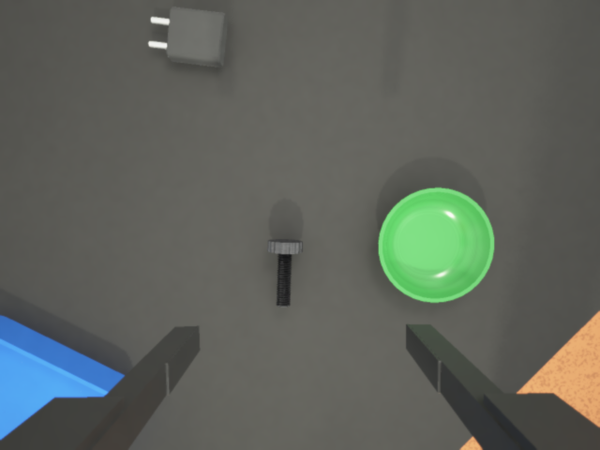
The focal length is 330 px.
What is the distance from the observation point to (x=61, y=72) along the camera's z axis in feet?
0.909

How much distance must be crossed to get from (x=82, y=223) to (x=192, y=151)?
115mm

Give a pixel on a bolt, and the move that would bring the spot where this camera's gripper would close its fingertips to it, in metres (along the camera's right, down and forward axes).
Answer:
[284,266], offset (-0.014, -0.022, 0.101)

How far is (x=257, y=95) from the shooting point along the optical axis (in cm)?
27.6

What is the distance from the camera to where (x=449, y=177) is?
0.277 meters

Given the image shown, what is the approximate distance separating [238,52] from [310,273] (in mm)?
195

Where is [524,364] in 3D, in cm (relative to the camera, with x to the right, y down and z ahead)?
(19.5, 12.1, 28.6)

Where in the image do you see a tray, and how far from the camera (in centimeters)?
[39,381], 29.0 centimeters

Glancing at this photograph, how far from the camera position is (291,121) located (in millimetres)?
277

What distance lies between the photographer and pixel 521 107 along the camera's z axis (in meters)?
0.273

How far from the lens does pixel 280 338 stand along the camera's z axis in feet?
0.943

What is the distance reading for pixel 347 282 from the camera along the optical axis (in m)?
0.284

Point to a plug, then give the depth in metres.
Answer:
(194, 37), 0.260 metres

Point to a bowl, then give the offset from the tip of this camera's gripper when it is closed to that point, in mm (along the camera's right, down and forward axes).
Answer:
[436, 245], offset (114, -38, 114)

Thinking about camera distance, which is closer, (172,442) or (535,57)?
(535,57)

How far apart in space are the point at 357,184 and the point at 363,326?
123 mm

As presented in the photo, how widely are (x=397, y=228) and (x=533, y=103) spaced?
15.3cm

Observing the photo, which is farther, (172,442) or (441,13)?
(172,442)

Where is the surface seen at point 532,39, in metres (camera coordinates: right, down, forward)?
(0.191, -0.152, 0.270)

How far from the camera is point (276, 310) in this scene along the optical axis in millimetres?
286
